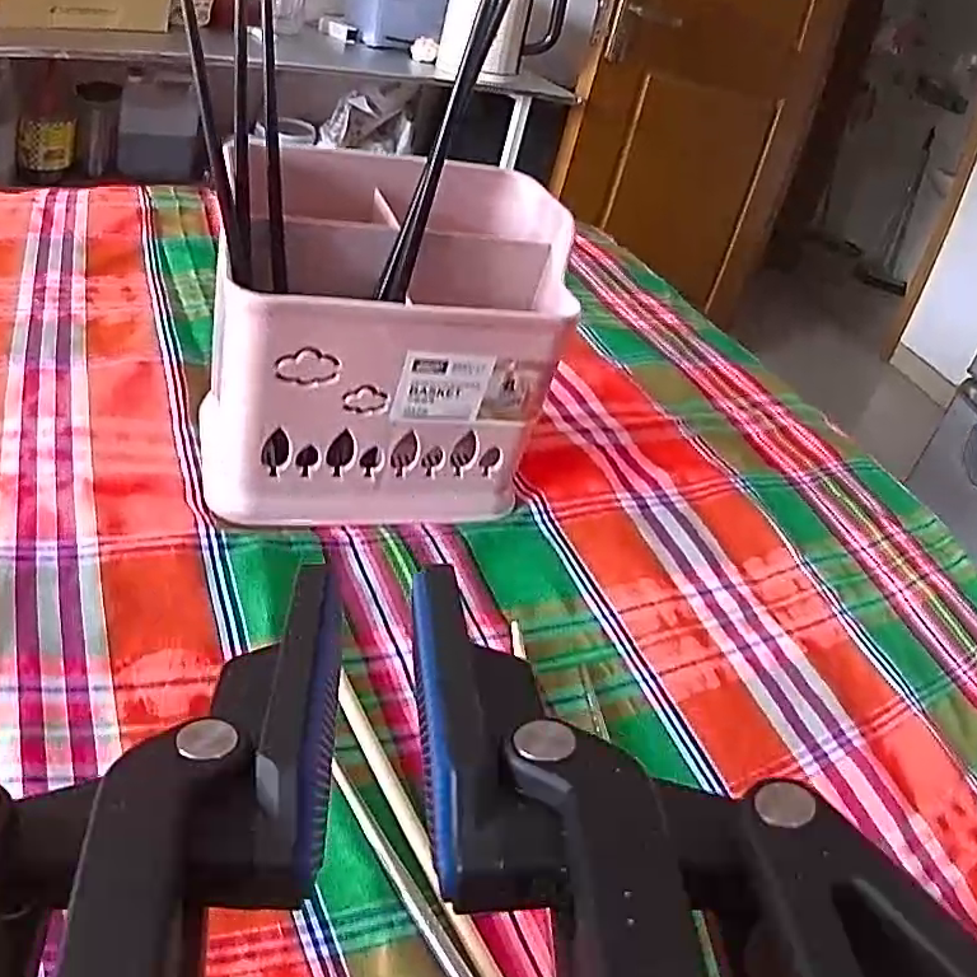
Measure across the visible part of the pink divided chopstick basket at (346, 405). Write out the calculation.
Physical size: about 14.1 cm
Opposite edges: (213, 326), (554, 367)
Size in pixels = sqrt((554 - 213)^2 + (367 - 326)^2) = 343 px
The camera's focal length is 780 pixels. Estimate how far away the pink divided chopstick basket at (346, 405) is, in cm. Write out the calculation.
Depth = focal length * physical size / size in pixels = 780 * 14.1 / 343 = 32.1 cm
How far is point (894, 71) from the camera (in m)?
2.894
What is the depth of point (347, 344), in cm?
29.7
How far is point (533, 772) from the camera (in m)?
0.073
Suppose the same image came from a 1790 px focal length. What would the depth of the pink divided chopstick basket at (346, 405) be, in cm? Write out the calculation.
Depth = focal length * physical size / size in pixels = 1790 * 14.1 / 343 = 73.6 cm
